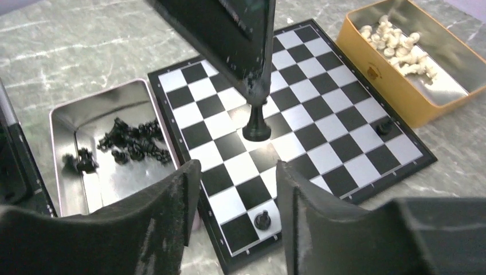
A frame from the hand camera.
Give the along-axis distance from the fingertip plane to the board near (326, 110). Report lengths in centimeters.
15.6 cm or so.
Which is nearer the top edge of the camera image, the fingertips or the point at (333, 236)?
The fingertips are nearer the top of the camera image than the point at (333, 236).
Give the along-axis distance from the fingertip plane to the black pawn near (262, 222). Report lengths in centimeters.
1.7 cm or so.
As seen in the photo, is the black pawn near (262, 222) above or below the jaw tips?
In the photo, the black pawn near (262, 222) is below the jaw tips.
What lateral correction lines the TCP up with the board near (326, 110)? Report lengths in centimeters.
Estimate: 10.9 cm right.
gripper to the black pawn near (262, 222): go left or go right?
Right, judging by the image.
